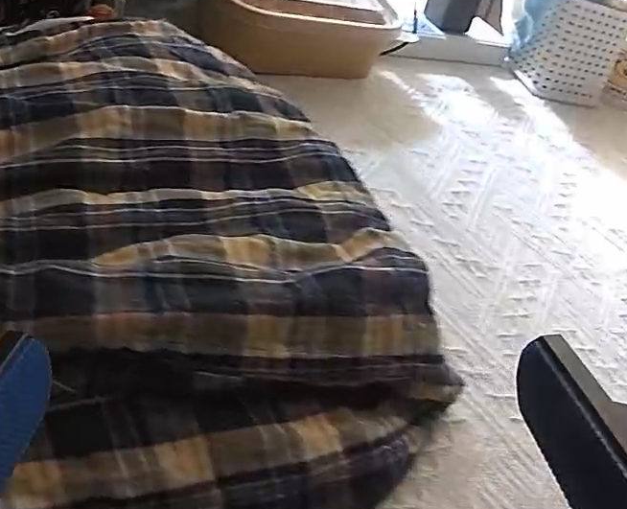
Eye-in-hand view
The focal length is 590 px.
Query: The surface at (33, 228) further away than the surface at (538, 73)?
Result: No.
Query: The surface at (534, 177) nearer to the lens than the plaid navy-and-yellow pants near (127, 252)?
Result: No.
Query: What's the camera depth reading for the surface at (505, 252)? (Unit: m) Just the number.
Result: 0.355
